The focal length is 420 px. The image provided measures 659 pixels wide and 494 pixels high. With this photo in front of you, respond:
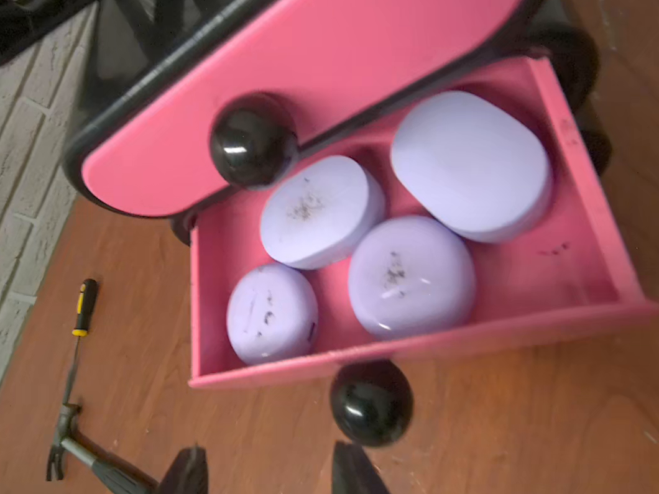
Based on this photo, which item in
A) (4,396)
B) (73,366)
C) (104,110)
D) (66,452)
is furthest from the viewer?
(4,396)

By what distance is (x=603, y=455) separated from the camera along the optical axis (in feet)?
0.625

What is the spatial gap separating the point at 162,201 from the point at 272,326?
7.3 cm

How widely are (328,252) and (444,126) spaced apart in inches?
2.58

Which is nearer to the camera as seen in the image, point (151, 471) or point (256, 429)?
point (256, 429)

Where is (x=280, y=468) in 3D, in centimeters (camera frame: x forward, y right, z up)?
(26.8, -3.3, -13.1)

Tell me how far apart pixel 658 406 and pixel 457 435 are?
3.15 inches

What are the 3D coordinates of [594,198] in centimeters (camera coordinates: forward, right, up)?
(13.1, 7.5, 1.3)

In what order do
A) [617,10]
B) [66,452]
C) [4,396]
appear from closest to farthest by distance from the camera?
[617,10] → [66,452] → [4,396]

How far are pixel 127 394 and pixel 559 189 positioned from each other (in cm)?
37.6

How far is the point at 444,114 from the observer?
163 mm

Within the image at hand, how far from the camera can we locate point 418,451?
0.748 feet

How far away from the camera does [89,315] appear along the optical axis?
0.454 m

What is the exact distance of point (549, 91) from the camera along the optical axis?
0.462ft

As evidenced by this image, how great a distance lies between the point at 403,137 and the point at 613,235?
0.076m

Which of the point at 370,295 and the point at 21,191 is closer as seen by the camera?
the point at 370,295

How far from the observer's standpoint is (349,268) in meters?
0.174

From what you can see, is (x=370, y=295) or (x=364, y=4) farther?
(x=370, y=295)

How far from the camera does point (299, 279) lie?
0.632 ft

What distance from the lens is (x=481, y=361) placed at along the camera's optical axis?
0.225 metres

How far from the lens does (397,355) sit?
0.153 meters

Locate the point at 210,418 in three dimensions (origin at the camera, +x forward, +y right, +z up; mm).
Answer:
(310, -92, -121)
